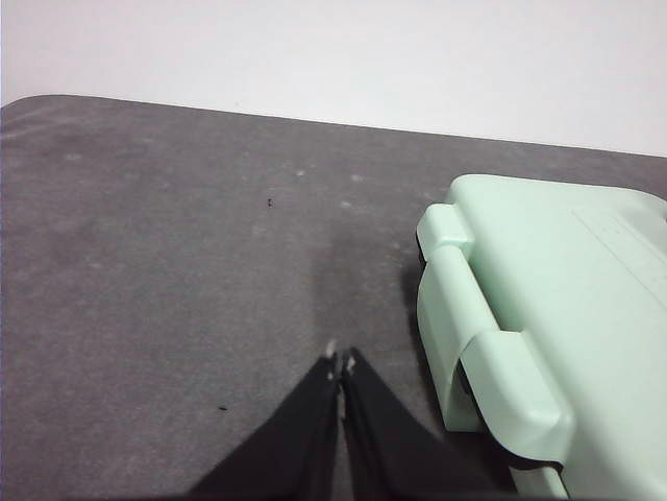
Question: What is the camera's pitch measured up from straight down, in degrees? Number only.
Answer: 58

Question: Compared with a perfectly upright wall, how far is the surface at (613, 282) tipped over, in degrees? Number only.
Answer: 89

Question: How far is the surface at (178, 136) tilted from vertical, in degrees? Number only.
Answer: 90

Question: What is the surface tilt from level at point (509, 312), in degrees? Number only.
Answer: 66

